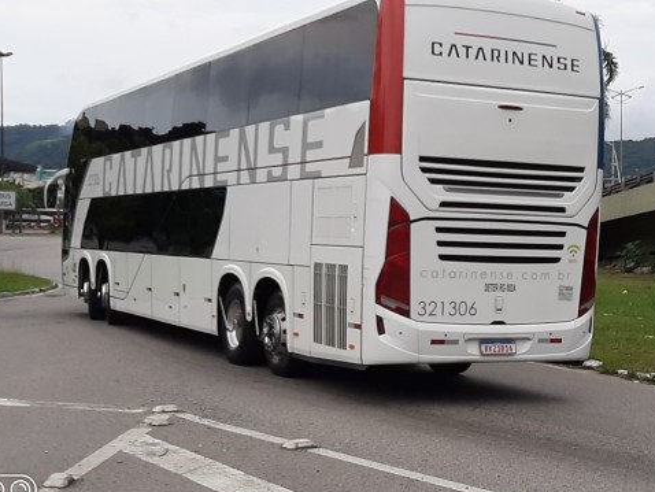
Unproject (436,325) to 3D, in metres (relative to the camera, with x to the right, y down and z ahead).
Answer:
(1.07, 0.78, 10.54)

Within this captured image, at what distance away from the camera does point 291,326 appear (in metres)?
12.1

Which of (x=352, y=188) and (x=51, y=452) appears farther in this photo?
(x=352, y=188)

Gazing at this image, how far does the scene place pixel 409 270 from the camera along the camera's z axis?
34.2 feet

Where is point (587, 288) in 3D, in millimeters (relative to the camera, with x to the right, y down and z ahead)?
(2767, 452, 11384)

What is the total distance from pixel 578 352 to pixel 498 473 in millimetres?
4050

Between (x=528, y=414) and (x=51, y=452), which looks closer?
(x=51, y=452)

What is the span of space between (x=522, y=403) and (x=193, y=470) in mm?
4672

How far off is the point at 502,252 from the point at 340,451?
342cm

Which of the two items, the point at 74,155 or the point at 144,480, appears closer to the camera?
the point at 144,480

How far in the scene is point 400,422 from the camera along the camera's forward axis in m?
9.77

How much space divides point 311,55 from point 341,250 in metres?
2.41

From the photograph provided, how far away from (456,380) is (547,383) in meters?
1.08

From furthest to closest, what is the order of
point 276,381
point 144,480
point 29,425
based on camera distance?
point 276,381, point 29,425, point 144,480

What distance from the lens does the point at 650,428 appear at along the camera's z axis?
9.57 metres

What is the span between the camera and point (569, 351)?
11.2 meters

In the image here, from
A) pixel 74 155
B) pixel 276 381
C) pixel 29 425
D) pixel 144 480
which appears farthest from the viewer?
pixel 74 155

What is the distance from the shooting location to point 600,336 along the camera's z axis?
1747 centimetres

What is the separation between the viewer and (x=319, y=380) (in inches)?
496

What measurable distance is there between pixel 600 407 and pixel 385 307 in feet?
8.11

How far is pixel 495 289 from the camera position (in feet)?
35.5

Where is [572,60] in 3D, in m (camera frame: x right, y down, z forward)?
(2.57, -1.94, 11.17)

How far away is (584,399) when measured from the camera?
11438 mm
